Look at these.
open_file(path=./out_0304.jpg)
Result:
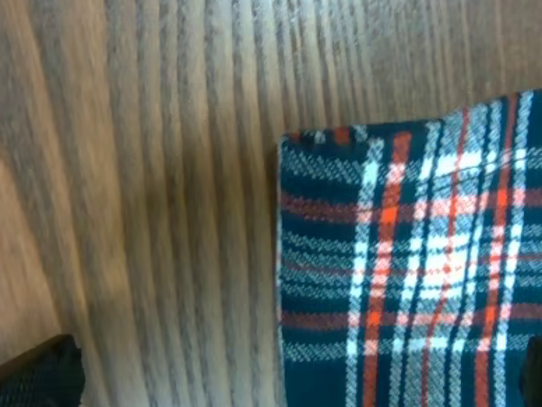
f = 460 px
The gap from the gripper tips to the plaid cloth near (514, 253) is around 8.0 cm.
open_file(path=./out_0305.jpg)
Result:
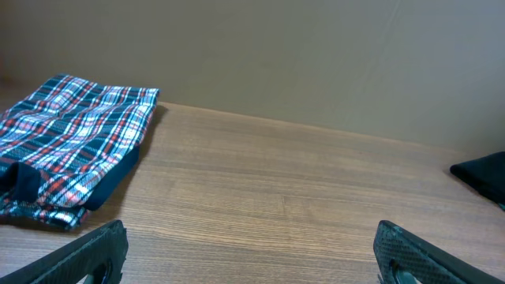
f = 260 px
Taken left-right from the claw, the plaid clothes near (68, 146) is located 26.1 cm to the left.
